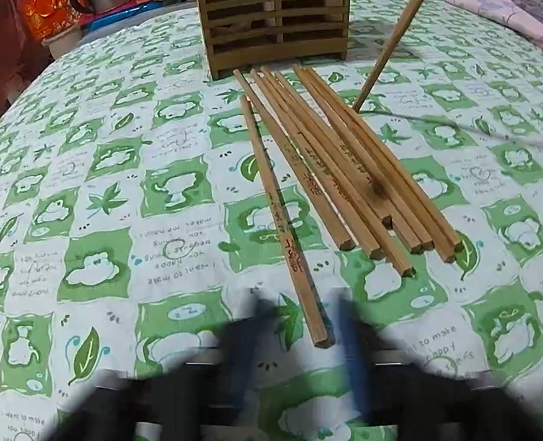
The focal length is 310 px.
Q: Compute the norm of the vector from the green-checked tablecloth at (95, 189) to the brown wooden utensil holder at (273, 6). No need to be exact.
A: 21cm
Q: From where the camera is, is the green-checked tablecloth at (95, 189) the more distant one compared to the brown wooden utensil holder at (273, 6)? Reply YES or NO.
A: NO
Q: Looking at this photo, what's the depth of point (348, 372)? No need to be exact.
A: 11cm
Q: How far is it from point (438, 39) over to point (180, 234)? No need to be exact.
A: 41cm
